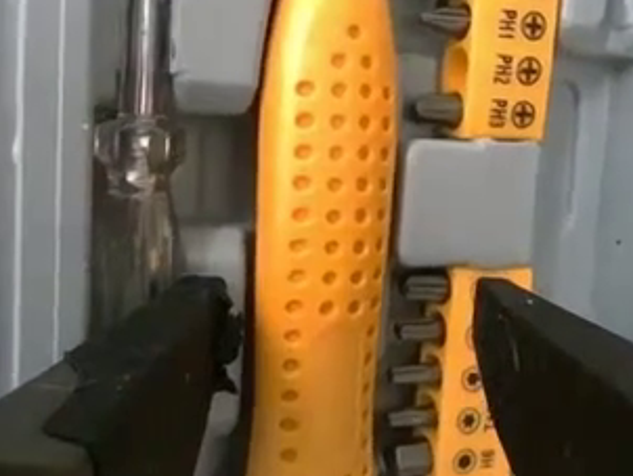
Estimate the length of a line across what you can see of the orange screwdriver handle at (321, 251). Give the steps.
Actual size ≈ 2.0 cm
Edges: (257, 248), (387, 255)
Size in pixels = sqrt((387 - 257)^2 + (255 - 248)^2) = 130 px
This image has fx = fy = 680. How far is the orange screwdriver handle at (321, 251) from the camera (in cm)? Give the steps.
Depth = focal length * actual size / size in pixels = 680 * 2.0 / 130 = 10.5 cm
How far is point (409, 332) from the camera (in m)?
0.115
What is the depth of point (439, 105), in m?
0.110
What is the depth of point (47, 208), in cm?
9.4
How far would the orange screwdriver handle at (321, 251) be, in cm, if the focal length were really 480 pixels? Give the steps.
Depth = focal length * actual size / size in pixels = 480 * 2.0 / 130 = 7.4 cm
